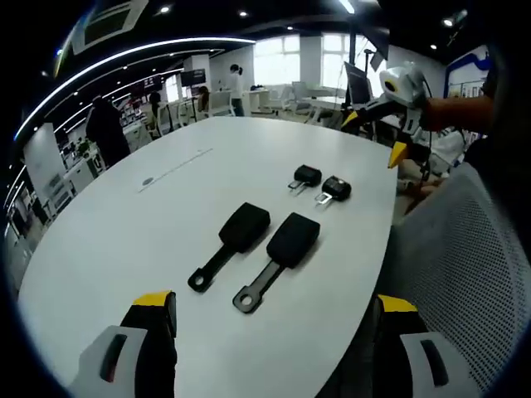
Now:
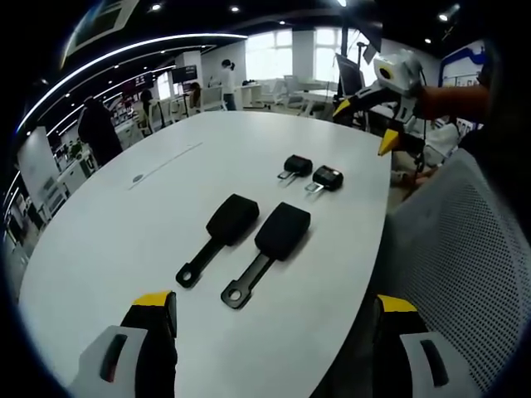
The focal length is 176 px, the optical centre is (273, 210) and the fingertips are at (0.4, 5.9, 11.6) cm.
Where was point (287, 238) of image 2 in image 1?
[297, 247]
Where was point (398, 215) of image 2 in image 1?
[404, 227]
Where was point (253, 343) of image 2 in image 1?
[263, 346]
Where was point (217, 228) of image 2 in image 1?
[230, 235]
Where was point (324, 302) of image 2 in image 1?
[331, 308]
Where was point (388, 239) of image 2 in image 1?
[393, 249]
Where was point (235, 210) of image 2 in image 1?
[247, 218]
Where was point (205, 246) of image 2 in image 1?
[217, 253]
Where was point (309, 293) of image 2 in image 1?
[317, 300]
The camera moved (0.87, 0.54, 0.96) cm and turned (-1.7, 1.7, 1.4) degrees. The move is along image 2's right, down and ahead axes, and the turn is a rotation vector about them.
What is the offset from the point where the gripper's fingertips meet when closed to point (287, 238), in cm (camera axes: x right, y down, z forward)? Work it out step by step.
Same point in image 1: (297, 247)
Lens distortion: small
With the camera's turn undone = (297, 247) rotated by (1.7, -1.7, -1.4) degrees = (292, 241)
Disparity in x = 292 - 287 = 5 px, too small to triangulate
Depth by eye ≈ 21.6 cm
Right of the camera = (x - centre x) * depth / focal length = (287 - 273) * 21.6 / 176 = 1.7 cm
Down from the camera = (y - centre y) * depth / focal length = (238 - 210) * 21.6 / 176 = 3.4 cm
Offset = (right, down, depth) - fingertips = (1.7, 3.4, 21.6) - (0.4, 5.9, 11.6) = (1.3, -2.5, 10.0) cm
Between the fingers? no
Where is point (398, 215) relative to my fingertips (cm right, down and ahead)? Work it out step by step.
Same point in image 1: (404, 227)
Lens distortion: too large to triangulate
Depth by eye ≈ 24.9 cm
Right of the camera ≈ 21.7 cm
Down from the camera ≈ 0.9 cm
Offset = (right, down, depth) - fingertips = (21.7, 0.9, 24.9) - (0.4, 5.9, 11.6) = (21.3, -5.0, 13.3) cm
Between the fingers? no
